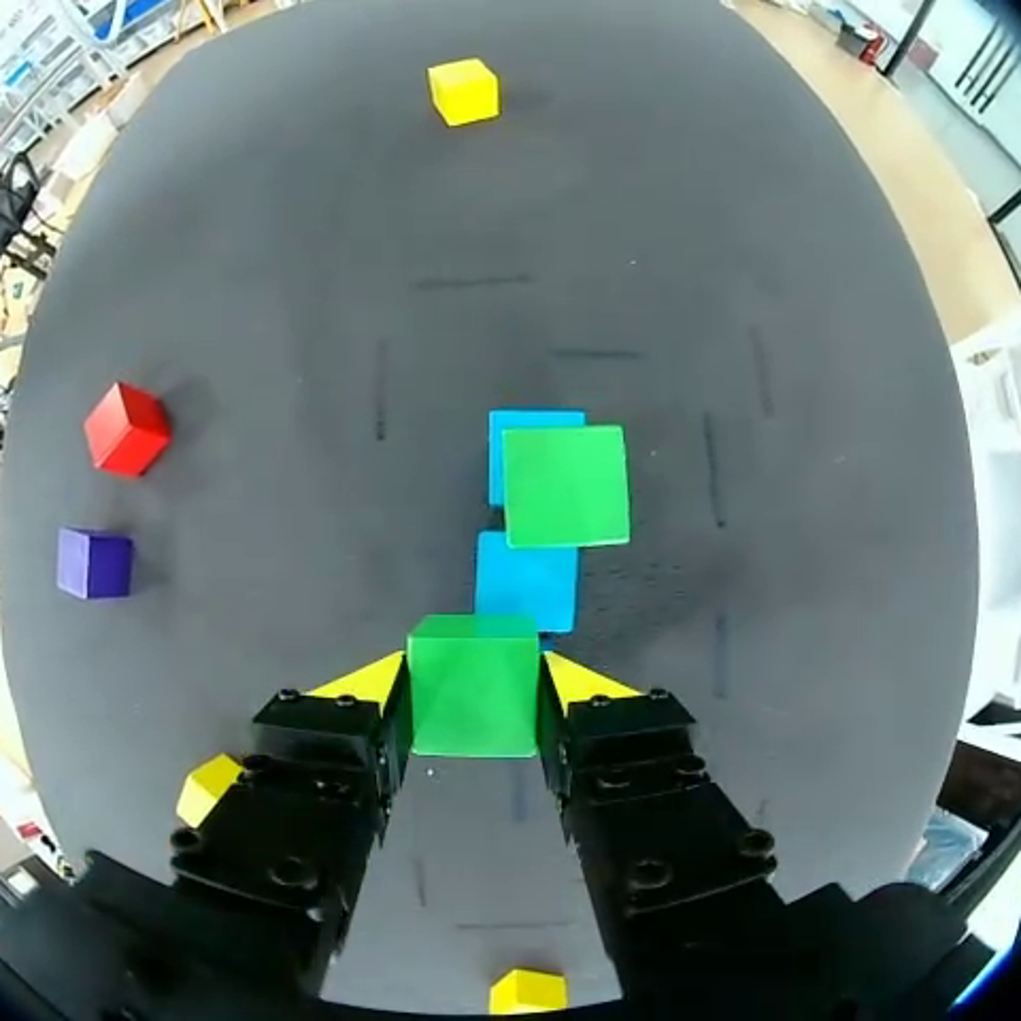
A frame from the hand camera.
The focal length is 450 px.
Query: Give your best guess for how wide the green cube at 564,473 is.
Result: 29 millimetres
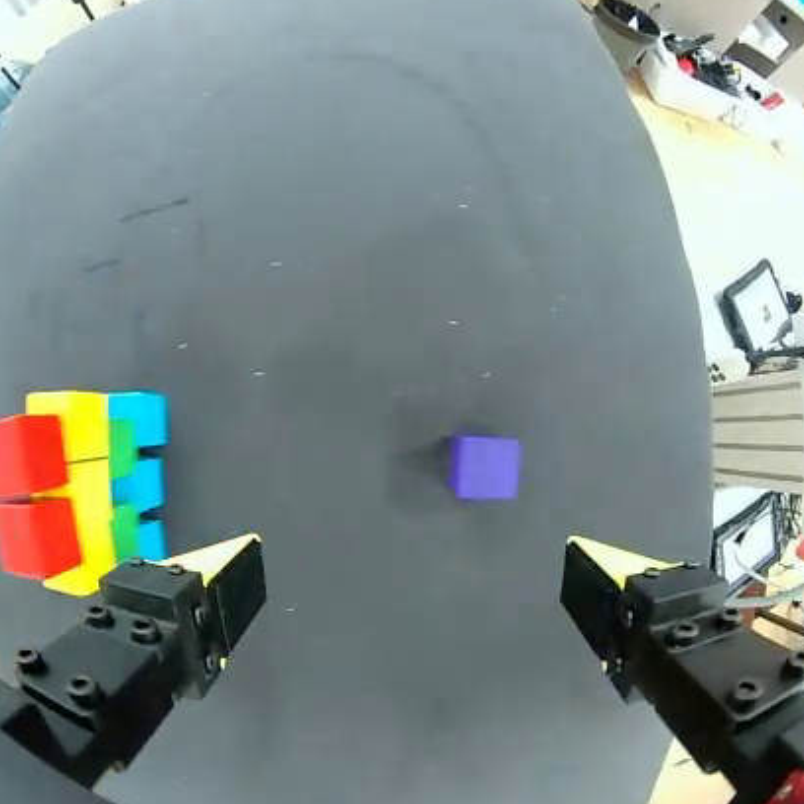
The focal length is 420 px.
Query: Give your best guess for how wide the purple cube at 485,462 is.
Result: 34 millimetres
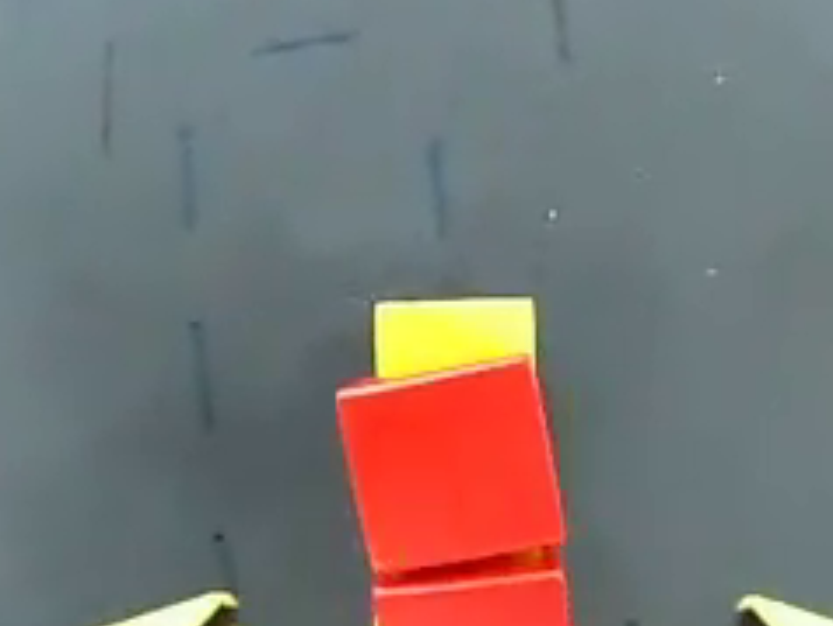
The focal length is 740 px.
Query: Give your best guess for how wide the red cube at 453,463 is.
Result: 30 millimetres
